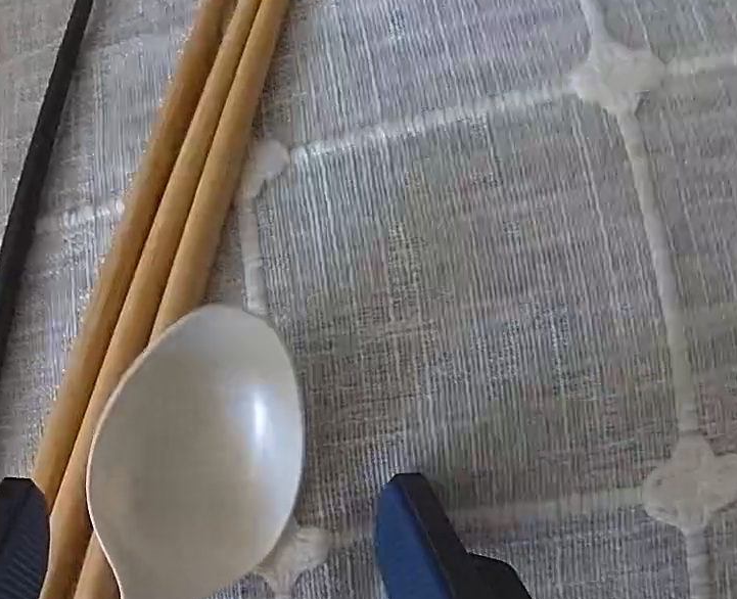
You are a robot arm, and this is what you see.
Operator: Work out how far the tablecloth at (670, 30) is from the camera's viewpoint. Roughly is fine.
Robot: 5 in
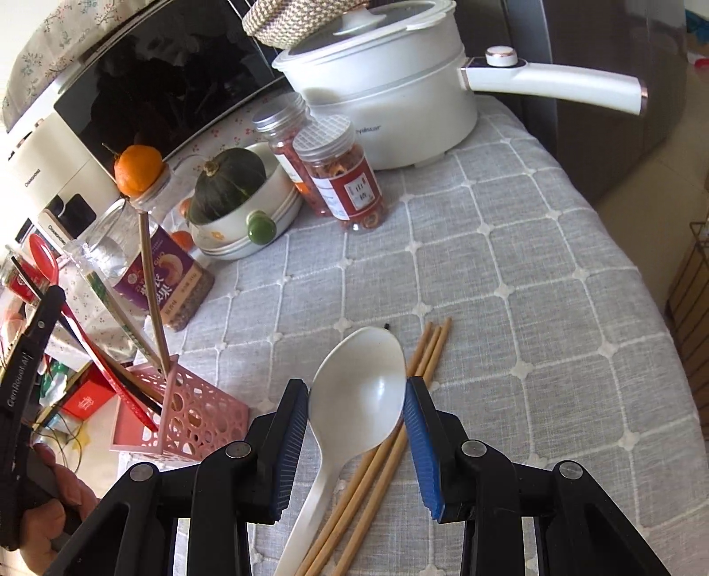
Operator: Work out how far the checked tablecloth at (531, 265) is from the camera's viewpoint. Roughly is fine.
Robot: 10 in
